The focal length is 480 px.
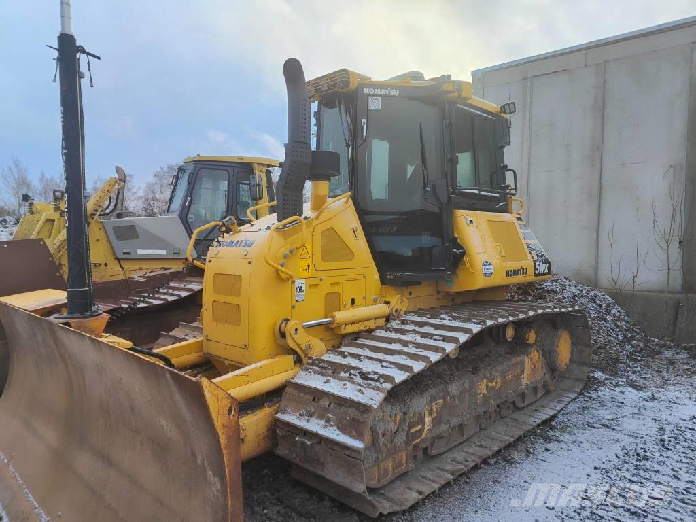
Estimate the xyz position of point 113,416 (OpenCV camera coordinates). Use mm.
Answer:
(-1395, 925, 2889)

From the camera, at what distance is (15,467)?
333 centimetres

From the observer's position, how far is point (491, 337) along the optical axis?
452 cm

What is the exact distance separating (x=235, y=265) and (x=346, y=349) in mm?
994

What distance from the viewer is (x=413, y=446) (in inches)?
130

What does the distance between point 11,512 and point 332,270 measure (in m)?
2.50

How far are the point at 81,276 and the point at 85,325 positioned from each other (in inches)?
12.9

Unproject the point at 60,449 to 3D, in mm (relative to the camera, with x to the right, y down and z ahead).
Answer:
(-1914, 1254, 3225)

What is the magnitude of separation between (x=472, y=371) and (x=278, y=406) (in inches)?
65.3

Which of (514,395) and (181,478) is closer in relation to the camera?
(181,478)

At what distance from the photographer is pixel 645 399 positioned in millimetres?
5207

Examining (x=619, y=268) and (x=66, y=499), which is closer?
(x=66, y=499)

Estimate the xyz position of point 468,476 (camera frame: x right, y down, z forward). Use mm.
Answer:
(891, 1589, 3582)

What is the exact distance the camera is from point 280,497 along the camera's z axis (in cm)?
322

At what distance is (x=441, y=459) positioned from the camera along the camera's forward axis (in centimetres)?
361

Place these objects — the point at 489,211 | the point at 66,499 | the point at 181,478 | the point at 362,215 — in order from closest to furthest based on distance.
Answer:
the point at 181,478 → the point at 66,499 → the point at 362,215 → the point at 489,211

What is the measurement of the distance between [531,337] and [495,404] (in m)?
1.04

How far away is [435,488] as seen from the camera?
3.18 metres

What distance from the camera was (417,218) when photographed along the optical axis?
4.02m

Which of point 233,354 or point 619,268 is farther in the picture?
point 619,268

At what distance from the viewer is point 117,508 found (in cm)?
265

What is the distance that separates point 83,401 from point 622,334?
7.22 meters

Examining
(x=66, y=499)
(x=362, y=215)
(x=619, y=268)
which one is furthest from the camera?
(x=619, y=268)
